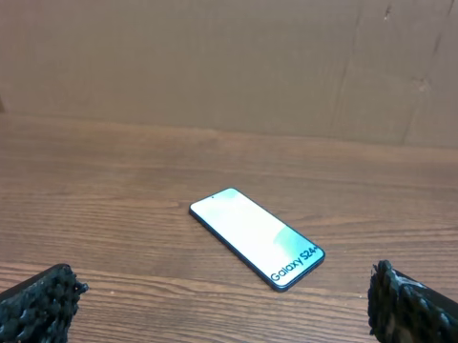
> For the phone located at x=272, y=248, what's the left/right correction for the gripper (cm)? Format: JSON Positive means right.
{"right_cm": 4.8}
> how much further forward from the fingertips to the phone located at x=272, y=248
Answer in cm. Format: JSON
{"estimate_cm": 19.2}
